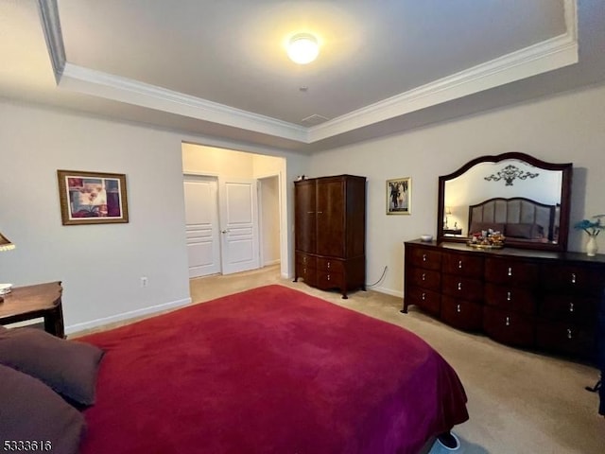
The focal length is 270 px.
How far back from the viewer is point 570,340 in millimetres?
2232

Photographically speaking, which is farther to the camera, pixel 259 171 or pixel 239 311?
pixel 259 171

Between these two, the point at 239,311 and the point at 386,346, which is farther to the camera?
the point at 239,311

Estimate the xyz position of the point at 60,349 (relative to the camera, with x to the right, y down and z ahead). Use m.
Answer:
(-1.06, 0.54, 1.18)

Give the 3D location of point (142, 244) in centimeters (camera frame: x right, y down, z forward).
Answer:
(-200, 22, 335)

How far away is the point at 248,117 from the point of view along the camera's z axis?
357 centimetres

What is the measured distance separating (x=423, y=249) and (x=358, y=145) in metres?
2.06

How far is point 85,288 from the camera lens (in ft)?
9.84

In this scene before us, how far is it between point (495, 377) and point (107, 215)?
4101 millimetres

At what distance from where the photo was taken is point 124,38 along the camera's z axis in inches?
79.2

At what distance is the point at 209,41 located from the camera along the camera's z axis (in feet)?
6.73

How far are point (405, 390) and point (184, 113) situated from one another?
3271 mm

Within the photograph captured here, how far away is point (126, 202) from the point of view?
320 cm

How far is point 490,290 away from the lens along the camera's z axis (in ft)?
8.57

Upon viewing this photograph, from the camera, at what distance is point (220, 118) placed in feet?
10.9

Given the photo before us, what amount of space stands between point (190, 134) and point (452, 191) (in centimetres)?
348

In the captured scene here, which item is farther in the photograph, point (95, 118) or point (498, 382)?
point (95, 118)

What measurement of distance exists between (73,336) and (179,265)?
50.2 inches

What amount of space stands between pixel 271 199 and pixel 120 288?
12.1 ft

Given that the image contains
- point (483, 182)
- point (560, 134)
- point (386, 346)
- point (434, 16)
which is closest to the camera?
point (386, 346)

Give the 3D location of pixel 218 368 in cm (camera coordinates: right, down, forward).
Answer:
(-40, 67, 127)

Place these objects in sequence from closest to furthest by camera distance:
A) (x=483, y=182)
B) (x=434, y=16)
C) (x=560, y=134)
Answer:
(x=434, y=16) < (x=560, y=134) < (x=483, y=182)

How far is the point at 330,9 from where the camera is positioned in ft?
5.82
